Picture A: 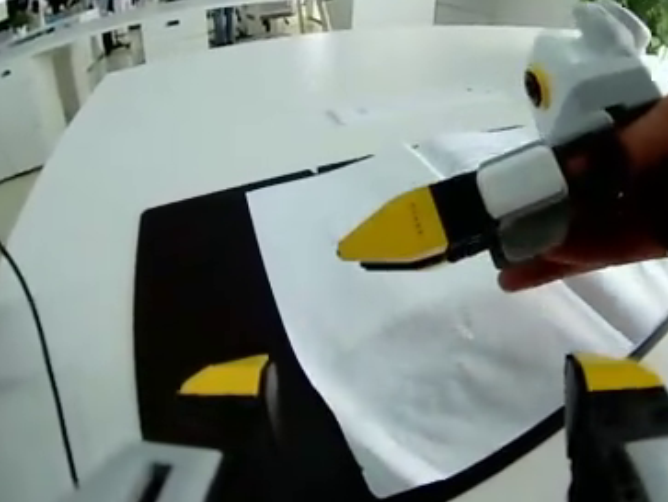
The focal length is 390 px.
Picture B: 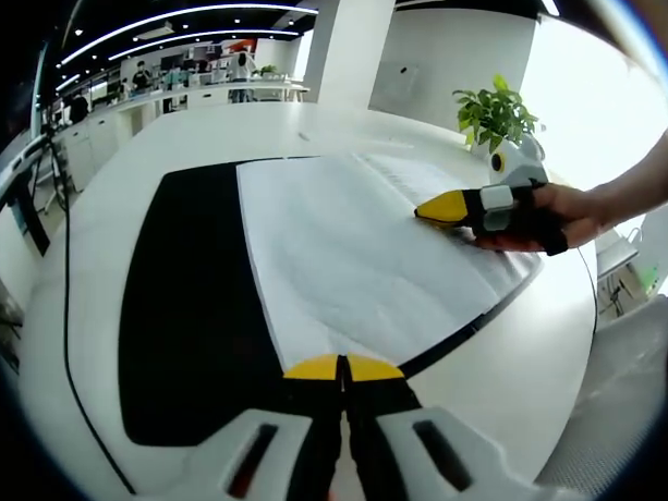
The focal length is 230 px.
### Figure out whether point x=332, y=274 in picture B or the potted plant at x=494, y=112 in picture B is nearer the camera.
Point x=332, y=274 in picture B is closer.

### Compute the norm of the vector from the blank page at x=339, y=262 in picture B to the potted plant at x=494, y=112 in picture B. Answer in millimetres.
Roughly 849 mm in a straight line.

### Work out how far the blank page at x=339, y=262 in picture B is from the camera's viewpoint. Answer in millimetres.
About 181 mm from the camera.

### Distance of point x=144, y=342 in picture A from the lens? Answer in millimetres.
Maybe 247 mm.

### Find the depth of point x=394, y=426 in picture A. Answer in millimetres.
Roughly 195 mm.

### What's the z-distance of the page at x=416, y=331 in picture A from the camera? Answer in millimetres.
About 238 mm.

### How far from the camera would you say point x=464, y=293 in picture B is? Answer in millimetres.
I'd estimate 170 mm.

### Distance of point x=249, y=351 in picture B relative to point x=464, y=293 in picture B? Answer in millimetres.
169 mm

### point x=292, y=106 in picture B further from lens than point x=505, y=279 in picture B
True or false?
True

